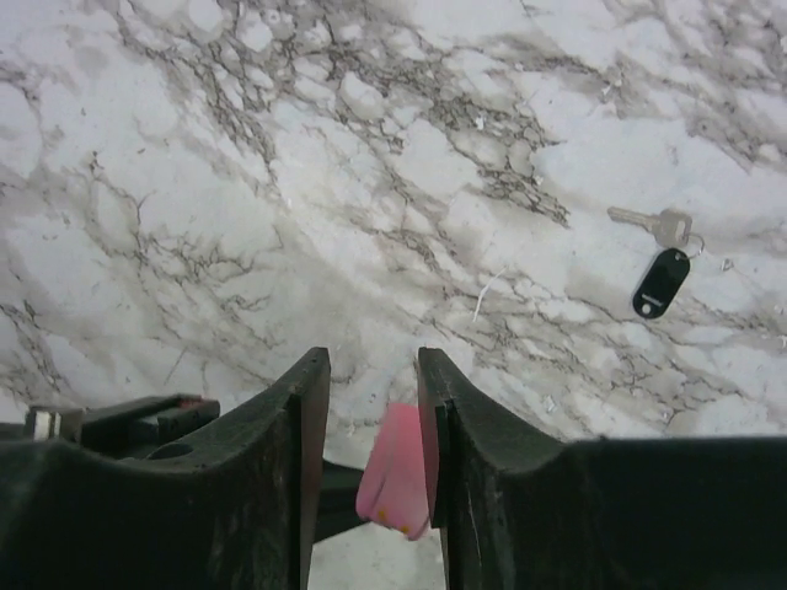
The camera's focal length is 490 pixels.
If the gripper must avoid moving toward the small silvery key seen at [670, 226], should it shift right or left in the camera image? Left
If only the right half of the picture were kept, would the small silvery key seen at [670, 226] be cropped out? No
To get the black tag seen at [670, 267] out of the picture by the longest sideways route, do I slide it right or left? Left
